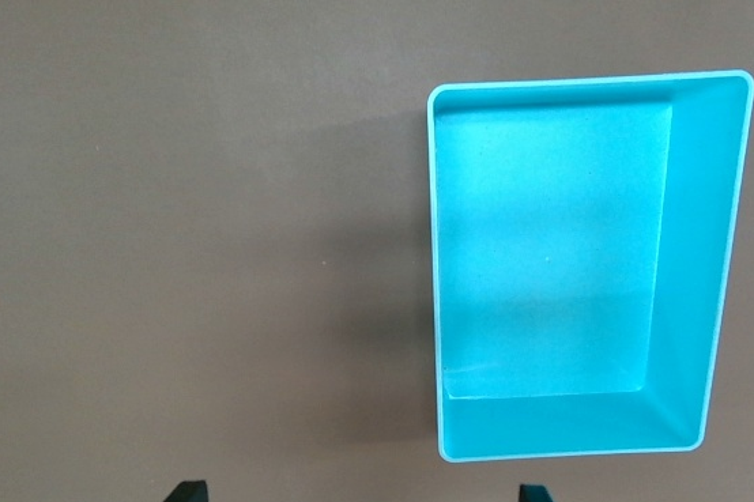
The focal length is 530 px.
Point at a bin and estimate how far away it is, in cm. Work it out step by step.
Pixel: (709, 249)
Edge pixels: (433, 272), (730, 262)
Size in pixels = sqrt((730 - 433)**2 + (272 - 262)**2) = 297 px
Real size ~ 25.8 cm
Depth = focal length * real size / size in pixels = 530 * 25.8 / 297 = 46.0 cm
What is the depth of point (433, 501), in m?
0.611
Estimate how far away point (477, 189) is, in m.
0.505
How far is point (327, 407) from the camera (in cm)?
57.3
